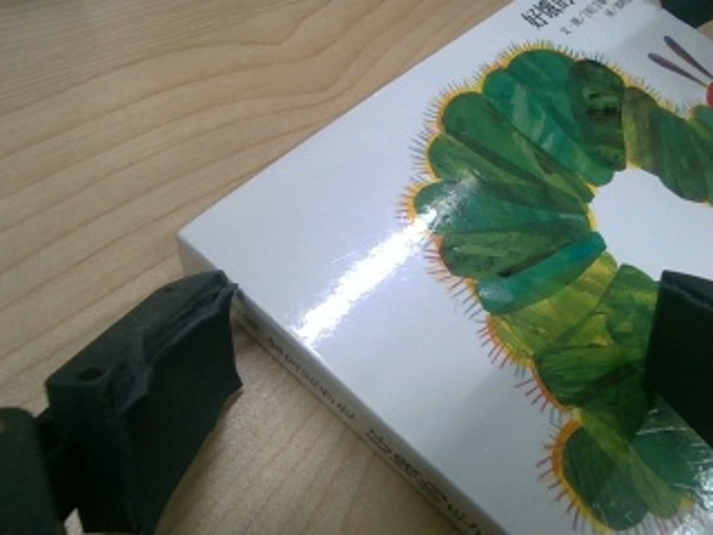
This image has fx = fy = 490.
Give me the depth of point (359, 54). about 16.8 cm
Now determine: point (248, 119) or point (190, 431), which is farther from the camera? point (248, 119)
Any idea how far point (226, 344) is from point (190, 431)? about 1.5 cm
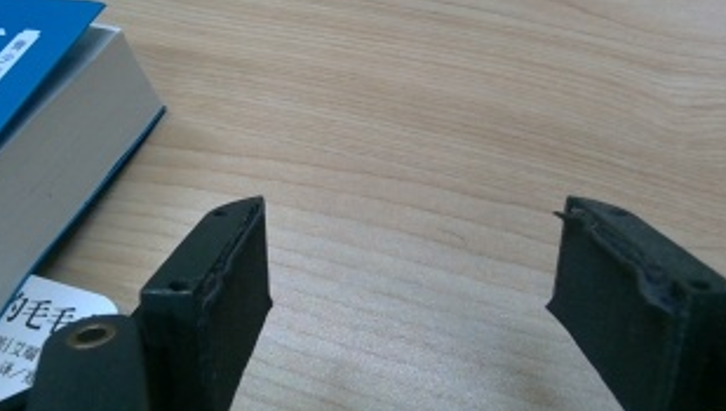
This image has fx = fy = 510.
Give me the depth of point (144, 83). about 17.6 cm
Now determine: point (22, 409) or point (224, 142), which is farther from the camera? point (224, 142)
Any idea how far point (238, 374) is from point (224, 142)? about 11.0 cm
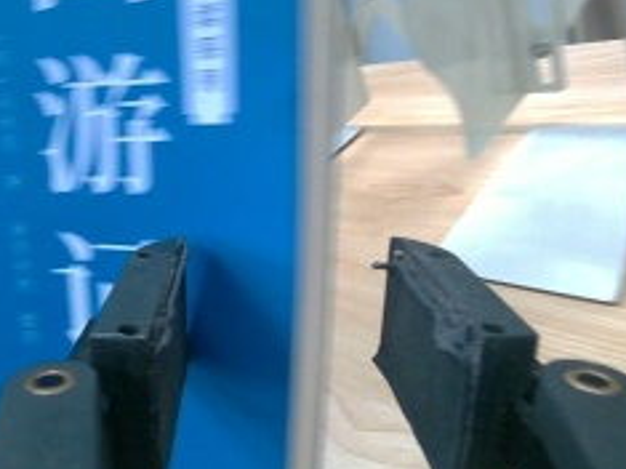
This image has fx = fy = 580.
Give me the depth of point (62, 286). about 13.2 cm
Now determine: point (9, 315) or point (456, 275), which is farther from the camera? point (9, 315)
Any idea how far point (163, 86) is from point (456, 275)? about 6.9 cm
